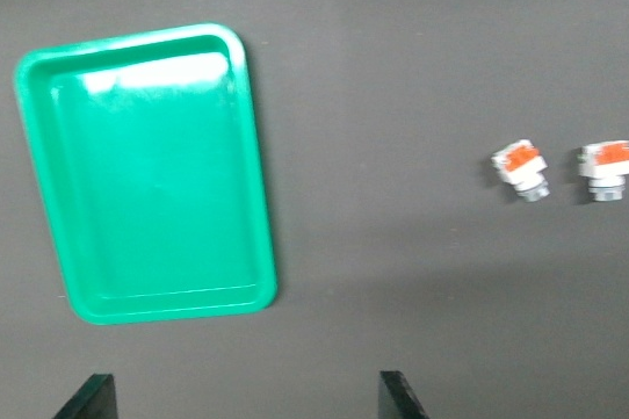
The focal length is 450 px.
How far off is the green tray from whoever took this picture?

Estimated at 21.0 inches.

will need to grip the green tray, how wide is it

About 10.5 inches, judging by the image.

